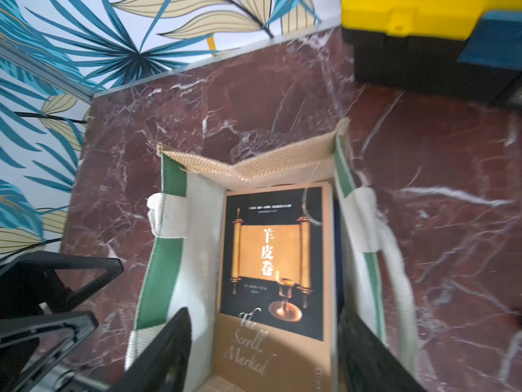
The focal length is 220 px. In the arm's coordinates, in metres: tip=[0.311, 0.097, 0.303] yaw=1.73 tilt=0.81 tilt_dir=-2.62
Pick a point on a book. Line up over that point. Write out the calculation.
Book: pixel (273, 261)
Spot straight below the gripper: (312, 285)
Error right in the picture: about -0.043 m
Error up in the picture: about 0.021 m
Picture right, in the arm's axes = (cos(yaw), sin(yaw)) = (cos(1.73), sin(1.73)) = (-0.159, 0.987)
Picture up, in the arm's axes = (-sin(yaw), cos(yaw)) = (-0.987, -0.159)
Move = error right * picture right + error up * picture up = -0.043 * (-0.159, 0.987) + 0.021 * (-0.987, -0.159) = (-0.014, -0.046) m
Goal = tip + move = (0.311, 0.097) + (-0.014, -0.046) = (0.297, 0.051) m
Length of the move = sqrt((-0.014)^2 + (-0.046)^2) = 0.048 m
Lined up before moving (within 0.02 m)? 0.048 >= 0.02, so no
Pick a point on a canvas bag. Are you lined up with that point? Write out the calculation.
Canvas bag: pixel (250, 166)
Spot straight below the gripper: (312, 285)
Error right in the picture: about -0.044 m
Error up in the picture: about 0.103 m
Picture right, in the arm's axes = (cos(yaw), sin(yaw)) = (cos(1.73), sin(1.73)) = (-0.159, 0.987)
Picture up, in the arm's axes = (-sin(yaw), cos(yaw)) = (-0.987, -0.159)
Move = error right * picture right + error up * picture up = -0.044 * (-0.159, 0.987) + 0.103 * (-0.987, -0.159) = (-0.095, -0.060) m
Goal = tip + move = (0.311, 0.097) + (-0.095, -0.060) = (0.216, 0.037) m
Length of the move = sqrt((-0.095)^2 + (-0.060)^2) = 0.112 m
Lined up (within 0.02 m)? 0.112 >= 0.02, so no
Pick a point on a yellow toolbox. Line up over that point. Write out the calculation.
Yellow toolbox: pixel (413, 16)
Spot straight below the gripper: (312, 285)
Error right in the picture: about 0.129 m
Error up in the picture: about 0.268 m
Picture right, in the arm's axes = (cos(yaw), sin(yaw)) = (cos(1.73), sin(1.73)) = (-0.159, 0.987)
Picture up, in the arm's axes = (-sin(yaw), cos(yaw)) = (-0.987, -0.159)
Move = error right * picture right + error up * picture up = 0.129 * (-0.159, 0.987) + 0.268 * (-0.987, -0.159) = (-0.285, 0.085) m
Goal = tip + move = (0.311, 0.097) + (-0.285, 0.085) = (0.026, 0.182) m
Length of the move = sqrt((-0.285)^2 + 0.085^2) = 0.297 m
Lined up before moving (within 0.02 m)? 0.297 >= 0.02, so no
